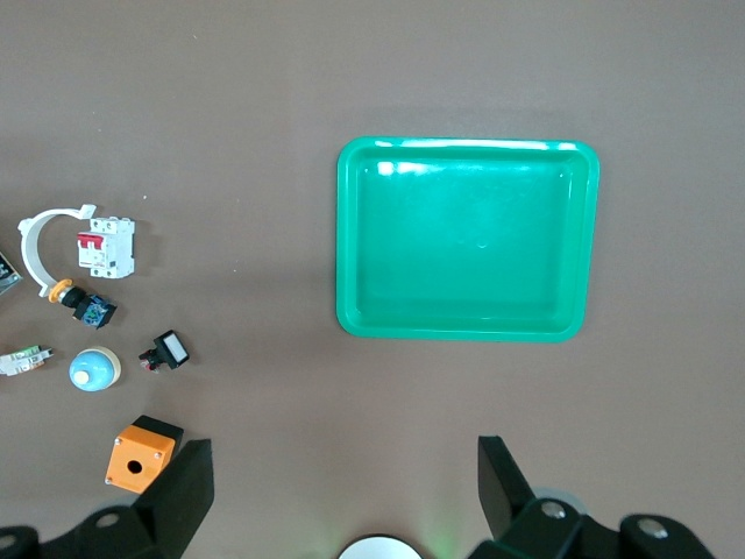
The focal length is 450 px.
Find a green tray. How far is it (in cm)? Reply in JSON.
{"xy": [463, 235], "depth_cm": 61.2}
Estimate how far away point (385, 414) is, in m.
0.664
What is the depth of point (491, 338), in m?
0.609
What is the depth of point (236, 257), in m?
0.630
